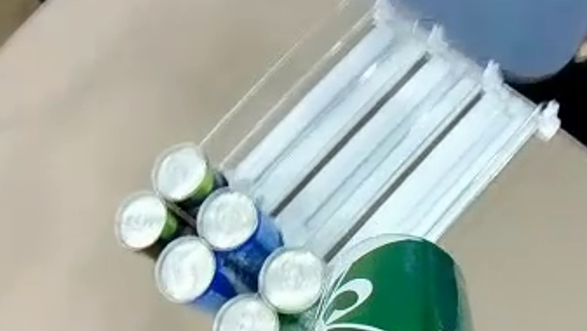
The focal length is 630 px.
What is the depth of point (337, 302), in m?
0.17
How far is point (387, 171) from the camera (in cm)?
63.1
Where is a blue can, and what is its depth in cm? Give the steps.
Location: (234, 227)
Endpoints: (219, 255), (264, 213)
Size in the image = √((264 - 219)² + (255 - 213)²) = 62 px
Physical size ≈ 4.9 cm
Distance = focal length × physical size / size in the image = 630 × 4.9 / 62 = 49.8 cm
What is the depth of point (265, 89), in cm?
68.8
